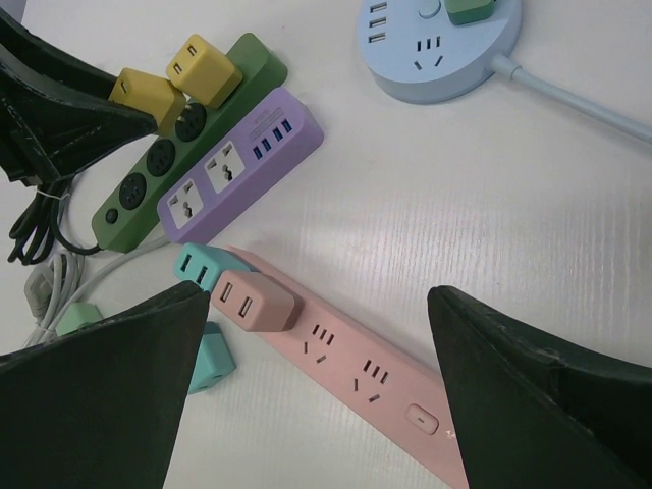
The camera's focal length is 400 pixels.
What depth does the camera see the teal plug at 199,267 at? 26.1 cm
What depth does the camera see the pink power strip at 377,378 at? 23.9 cm
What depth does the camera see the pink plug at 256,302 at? 23.5 cm
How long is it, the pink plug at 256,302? 5.8 cm
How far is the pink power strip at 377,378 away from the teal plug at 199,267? 13.3 cm
